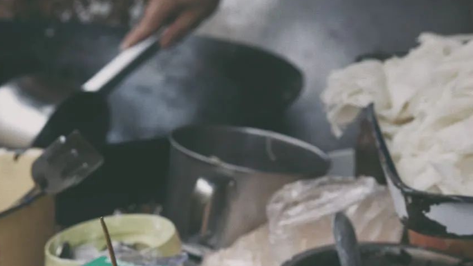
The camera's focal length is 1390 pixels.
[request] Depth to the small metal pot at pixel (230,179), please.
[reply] 130 centimetres
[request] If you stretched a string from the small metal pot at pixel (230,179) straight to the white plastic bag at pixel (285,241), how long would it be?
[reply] 9 centimetres
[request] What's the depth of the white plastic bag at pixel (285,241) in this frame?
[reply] 126 centimetres
